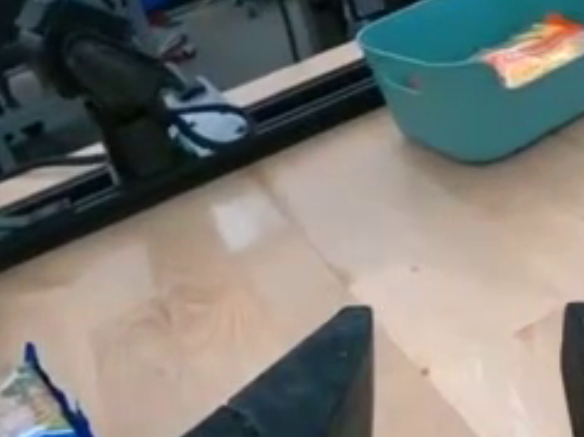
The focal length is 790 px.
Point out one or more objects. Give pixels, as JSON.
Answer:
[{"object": "teal bin", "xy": [514, 54]}]

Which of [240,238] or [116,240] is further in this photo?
[116,240]

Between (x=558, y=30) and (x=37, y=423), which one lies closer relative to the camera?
(x=37, y=423)

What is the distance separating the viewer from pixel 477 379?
347mm

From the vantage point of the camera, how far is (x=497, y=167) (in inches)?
19.77

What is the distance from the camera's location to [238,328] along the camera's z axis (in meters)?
0.439

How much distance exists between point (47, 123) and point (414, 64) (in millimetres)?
2665

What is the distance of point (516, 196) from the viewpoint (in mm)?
463

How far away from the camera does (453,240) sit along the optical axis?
44.7 cm

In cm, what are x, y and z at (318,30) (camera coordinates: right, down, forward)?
(10.9, -72.4, 303.2)

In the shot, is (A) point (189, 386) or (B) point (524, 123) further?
(B) point (524, 123)

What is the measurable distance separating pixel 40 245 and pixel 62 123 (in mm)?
2539

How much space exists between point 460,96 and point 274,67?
2.892 meters

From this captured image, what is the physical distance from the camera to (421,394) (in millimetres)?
351

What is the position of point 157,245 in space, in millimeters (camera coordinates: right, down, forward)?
(-90, 18, 555)

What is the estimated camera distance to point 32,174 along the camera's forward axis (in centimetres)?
73.0

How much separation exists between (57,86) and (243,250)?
0.185m

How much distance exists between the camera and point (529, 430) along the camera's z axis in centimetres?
31.3
